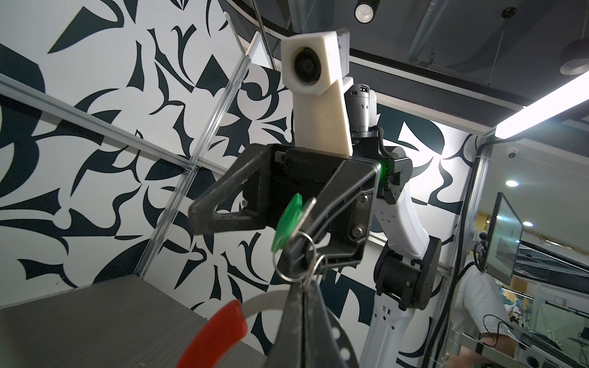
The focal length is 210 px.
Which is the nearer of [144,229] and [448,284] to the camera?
[448,284]

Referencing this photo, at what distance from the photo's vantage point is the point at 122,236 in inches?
26.85

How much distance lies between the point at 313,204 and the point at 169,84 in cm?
75.3

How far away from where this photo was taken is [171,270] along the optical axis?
79.1 centimetres

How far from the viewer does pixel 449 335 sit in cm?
61.9

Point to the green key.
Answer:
(287, 219)

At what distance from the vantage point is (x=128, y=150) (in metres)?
0.609

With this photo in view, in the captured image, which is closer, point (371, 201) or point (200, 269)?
point (371, 201)

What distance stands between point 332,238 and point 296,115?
86 millimetres

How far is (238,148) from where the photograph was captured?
87.0cm

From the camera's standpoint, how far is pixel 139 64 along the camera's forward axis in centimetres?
55.5

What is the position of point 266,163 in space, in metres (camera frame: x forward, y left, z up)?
(0.159, 0.028, 0.009)

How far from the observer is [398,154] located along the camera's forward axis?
26.2cm

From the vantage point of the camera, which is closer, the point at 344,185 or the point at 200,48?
the point at 344,185

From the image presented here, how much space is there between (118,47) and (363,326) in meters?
1.013

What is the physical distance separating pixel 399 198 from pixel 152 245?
0.907 m

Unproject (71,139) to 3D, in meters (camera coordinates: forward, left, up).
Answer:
(0.481, 0.542, 0.080)

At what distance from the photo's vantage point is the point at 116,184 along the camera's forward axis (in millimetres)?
611
